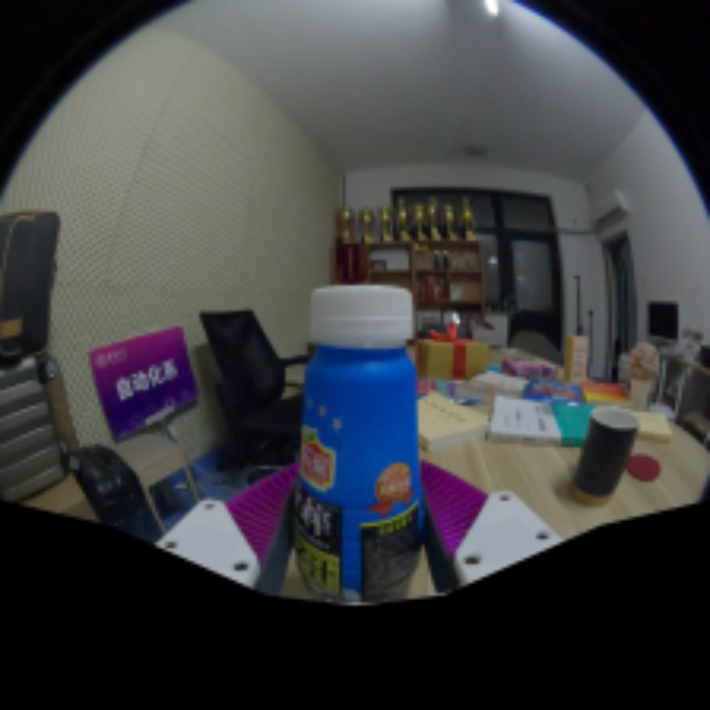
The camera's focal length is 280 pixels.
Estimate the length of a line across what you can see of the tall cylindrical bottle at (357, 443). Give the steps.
True span ≈ 4.0 cm
Endpoints: (302, 440), (416, 447)
Span in pixels = √((416 - 302)² + (447 - 440)²) = 114 px
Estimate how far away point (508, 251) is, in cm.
314.2
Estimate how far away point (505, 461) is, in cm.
34.6
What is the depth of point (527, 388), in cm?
63.0
